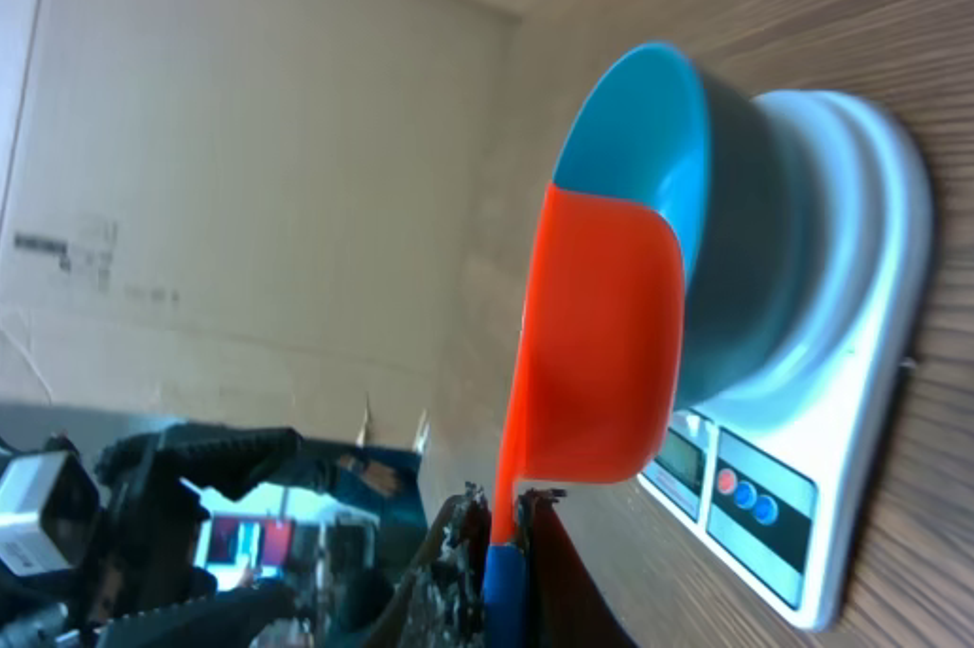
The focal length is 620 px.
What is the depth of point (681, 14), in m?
0.458
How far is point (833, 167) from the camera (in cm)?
23.3
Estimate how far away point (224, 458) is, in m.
0.366
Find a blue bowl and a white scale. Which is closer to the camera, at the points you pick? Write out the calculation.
Blue bowl: pixel (670, 148), depth: about 32.1 cm
White scale: pixel (755, 475), depth: about 27.2 cm
Compare the depths: 27.2 < 32.1
Answer: white scale
